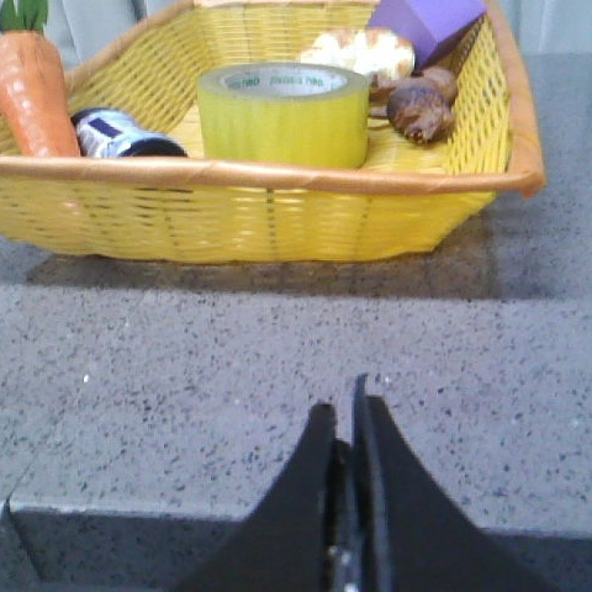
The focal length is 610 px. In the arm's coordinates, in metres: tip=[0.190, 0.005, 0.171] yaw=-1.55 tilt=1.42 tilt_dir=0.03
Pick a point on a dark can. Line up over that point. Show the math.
Dark can: pixel (110, 135)
Going straight down, the gripper lands: below the image
Offset right in the image ≈ -0.122 m
Offset up in the image ≈ 0.229 m
Image right, in the arm's axes = (cos(yaw), sin(yaw)) = (cos(-1.55), sin(-1.55)) = (0.021, -1.000)
Image up, in the arm's axes = (-sin(yaw), cos(yaw)) = (1.000, 0.021)
Move = offset right · image right + offset up · image up = -0.122 · (0.021, -1.000) + 0.229 · (1.000, 0.021) = (0.226, 0.127) m
Goal = tip + move = (0.190, 0.005) + (0.226, 0.127) = (0.416, 0.132) m
Length of the move = √(0.226² + 0.127²) = 0.259 m
Lined up before moving (within 0.02 m)? 0.259 ≥ 0.02, so no
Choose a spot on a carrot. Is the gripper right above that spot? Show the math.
Carrot: pixel (22, 62)
Going straight down, the gripper lands: below the image
Offset right in the image ≈ -0.169 m
Offset up in the image ≈ 0.254 m
Image right, in the arm's axes = (cos(yaw), sin(yaw)) = (cos(-1.55), sin(-1.55)) = (0.021, -1.000)
Image up, in the arm's axes = (-sin(yaw), cos(yaw)) = (1.000, 0.021)
Move = offset right · image right + offset up · image up = -0.169 · (0.021, -1.000) + 0.254 · (1.000, 0.021) = (0.250, 0.174) m
Goal = tip + move = (0.190, 0.005) + (0.250, 0.174) = (0.440, 0.179) m
Length of the move = √(0.250² + 0.174²) = 0.305 m
Lined up (within 0.02 m)? 0.305 ≥ 0.02, so no
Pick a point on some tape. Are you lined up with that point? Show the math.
Tape: pixel (269, 111)
Going straight down, the gripper lands: below the image
Offset right in the image ≈ -0.043 m
Offset up in the image ≈ 0.269 m
Image right, in the arm's axes = (cos(yaw), sin(yaw)) = (cos(-1.55), sin(-1.55)) = (0.021, -1.000)
Image up, in the arm's axes = (-sin(yaw), cos(yaw)) = (1.000, 0.021)
Move = offset right · image right + offset up · image up = -0.043 · (0.021, -1.000) + 0.269 · (1.000, 0.021) = (0.268, 0.049) m
Goal = tip + move = (0.190, 0.005) + (0.268, 0.049) = (0.458, 0.054) m
Length of the move = √(0.268² + 0.049²) = 0.272 m
Lined up (within 0.02 m)? 0.272 ≥ 0.02, so no
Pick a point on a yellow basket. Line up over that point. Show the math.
Yellow basket: pixel (189, 210)
Going straight down, the gripper lands: below the image
Offset right in the image ≈ -0.068 m
Offset up in the image ≈ 0.156 m
Image right, in the arm's axes = (cos(yaw), sin(yaw)) = (cos(-1.55), sin(-1.55)) = (0.021, -1.000)
Image up, in the arm's axes = (-sin(yaw), cos(yaw)) = (1.000, 0.021)
Move = offset right · image right + offset up · image up = -0.068 · (0.021, -1.000) + 0.156 · (1.000, 0.021) = (0.155, 0.071) m
Goal = tip + move = (0.190, 0.005) + (0.155, 0.071) = (0.345, 0.076) m
Length of the move = √(0.155² + 0.071²) = 0.170 m
Lined up before moving (within 0.02 m)? 0.170 ≥ 0.02, so no
